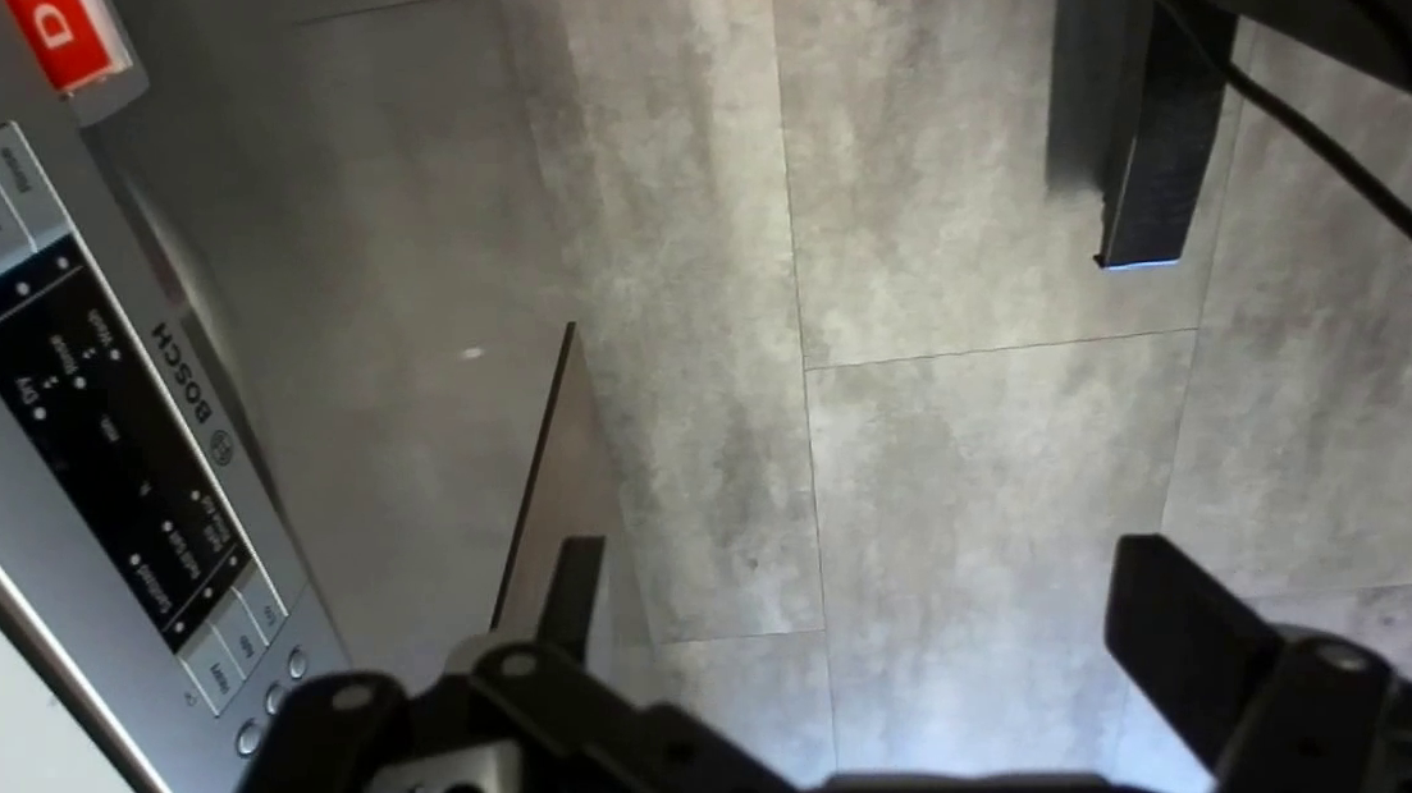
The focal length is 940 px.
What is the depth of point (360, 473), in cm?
111.9
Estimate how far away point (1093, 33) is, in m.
0.854
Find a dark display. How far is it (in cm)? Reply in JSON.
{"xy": [41, 326], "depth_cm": 24.2}
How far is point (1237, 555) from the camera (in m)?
1.206
